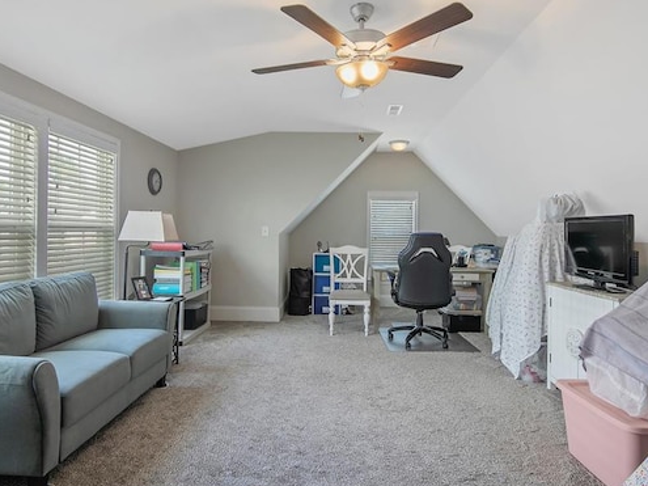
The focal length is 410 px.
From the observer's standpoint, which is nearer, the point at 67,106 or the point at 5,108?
the point at 5,108

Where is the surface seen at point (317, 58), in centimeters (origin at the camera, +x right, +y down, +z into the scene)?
(-4, -130, 284)

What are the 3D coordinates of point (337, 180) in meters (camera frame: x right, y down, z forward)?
(0.17, -0.82, 5.25)

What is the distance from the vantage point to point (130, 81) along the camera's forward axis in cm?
300

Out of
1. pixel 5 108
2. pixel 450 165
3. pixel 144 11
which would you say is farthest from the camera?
pixel 450 165

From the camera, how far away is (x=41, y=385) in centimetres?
177

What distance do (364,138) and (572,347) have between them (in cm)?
329

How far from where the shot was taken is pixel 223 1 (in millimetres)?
2099

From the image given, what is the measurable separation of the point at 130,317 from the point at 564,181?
11.8 ft

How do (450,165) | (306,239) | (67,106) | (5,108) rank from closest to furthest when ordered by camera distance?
(5,108)
(67,106)
(450,165)
(306,239)

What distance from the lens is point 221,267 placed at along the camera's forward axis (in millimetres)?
5224

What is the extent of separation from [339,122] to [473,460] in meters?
3.55

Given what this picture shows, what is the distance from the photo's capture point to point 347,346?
4.15 m

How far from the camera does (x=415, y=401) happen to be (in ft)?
9.32

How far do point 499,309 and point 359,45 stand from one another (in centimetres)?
272

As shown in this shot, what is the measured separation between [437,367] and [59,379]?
2.78 meters

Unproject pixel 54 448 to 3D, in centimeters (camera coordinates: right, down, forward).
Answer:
(-120, 92, 184)

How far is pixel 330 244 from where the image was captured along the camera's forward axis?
6.41m

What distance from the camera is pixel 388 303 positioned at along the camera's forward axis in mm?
6393

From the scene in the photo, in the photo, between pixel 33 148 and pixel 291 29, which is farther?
pixel 33 148

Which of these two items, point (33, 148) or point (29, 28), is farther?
point (33, 148)

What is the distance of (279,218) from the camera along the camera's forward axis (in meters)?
5.16

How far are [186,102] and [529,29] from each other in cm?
273
